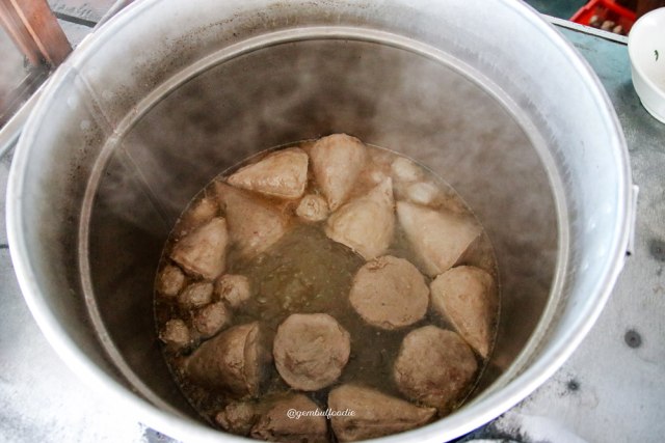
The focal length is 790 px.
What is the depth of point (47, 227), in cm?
60.2
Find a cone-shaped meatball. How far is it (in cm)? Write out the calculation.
Location: (468, 304)
Edges: (451, 269), (488, 353)
Span in the image = √((488 − 451)² + (353 − 269)²) = 92 px
Actual span ≈ 8.5 cm
Distance = focal length × actual span / span in the image = 790 × 8.5 / 92 = 73.0 cm
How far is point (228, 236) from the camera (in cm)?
78.0
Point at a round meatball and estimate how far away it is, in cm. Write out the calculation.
Location: (434, 367)
Edges: (409, 332), (458, 400)
Span in the image = √((458 − 409)² + (400 − 332)²) = 84 px
Actual span ≈ 7.5 cm
Distance = focal length × actual span / span in the image = 790 × 7.5 / 84 = 70.5 cm
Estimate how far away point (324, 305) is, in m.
0.764
